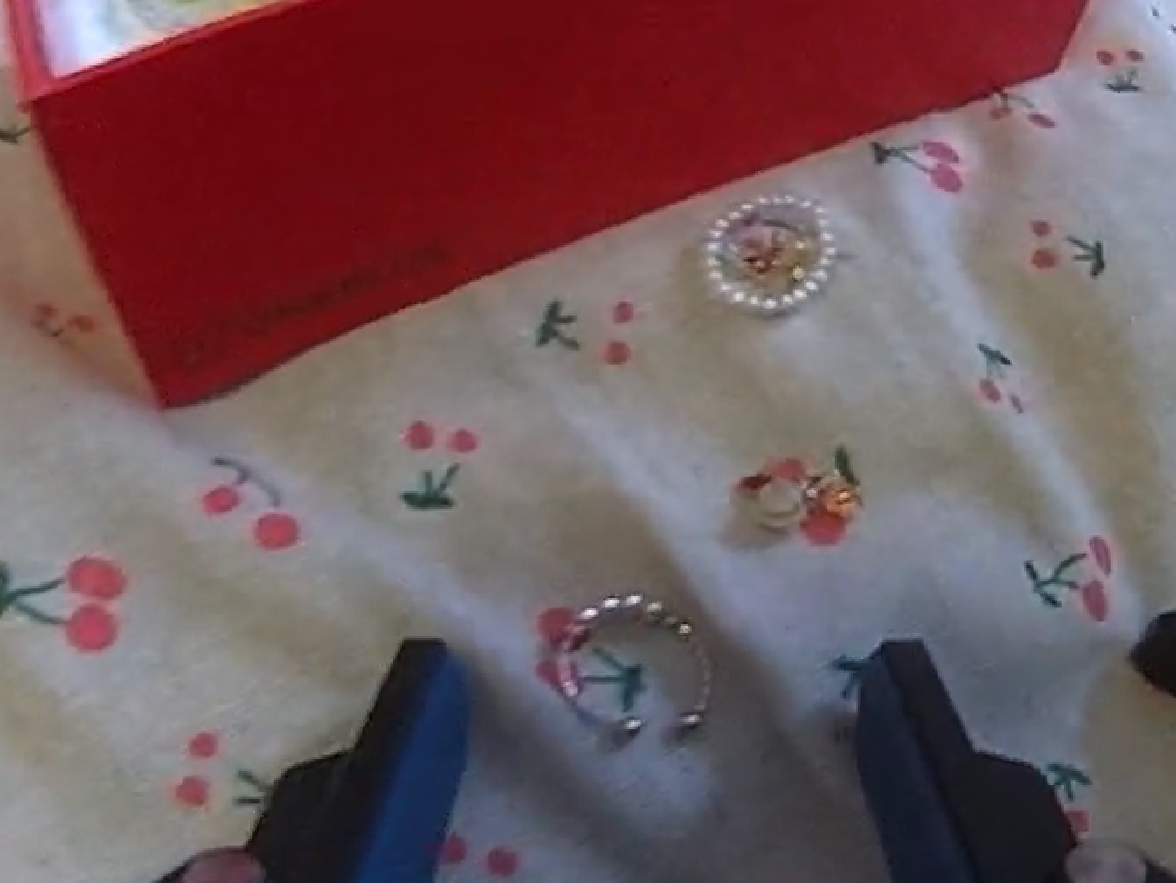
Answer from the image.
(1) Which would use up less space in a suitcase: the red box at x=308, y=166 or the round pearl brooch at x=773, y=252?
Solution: the round pearl brooch
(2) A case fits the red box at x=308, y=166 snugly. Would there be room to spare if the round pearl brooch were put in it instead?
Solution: yes
